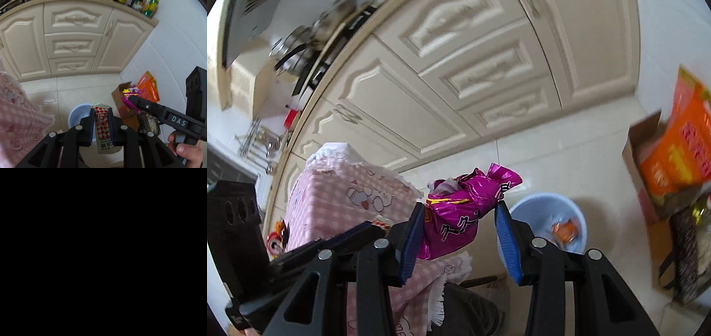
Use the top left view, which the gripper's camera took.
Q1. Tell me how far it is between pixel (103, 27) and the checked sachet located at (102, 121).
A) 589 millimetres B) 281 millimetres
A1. A)

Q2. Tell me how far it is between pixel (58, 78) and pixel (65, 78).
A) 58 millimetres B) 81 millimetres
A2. B)

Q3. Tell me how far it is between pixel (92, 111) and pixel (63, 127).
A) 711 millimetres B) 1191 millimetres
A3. A)

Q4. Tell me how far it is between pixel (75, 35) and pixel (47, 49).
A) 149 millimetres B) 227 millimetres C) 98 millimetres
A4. B)

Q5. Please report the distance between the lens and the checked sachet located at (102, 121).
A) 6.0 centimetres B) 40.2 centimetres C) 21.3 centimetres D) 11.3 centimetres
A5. D)

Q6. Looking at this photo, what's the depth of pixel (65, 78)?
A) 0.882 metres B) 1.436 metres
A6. A)

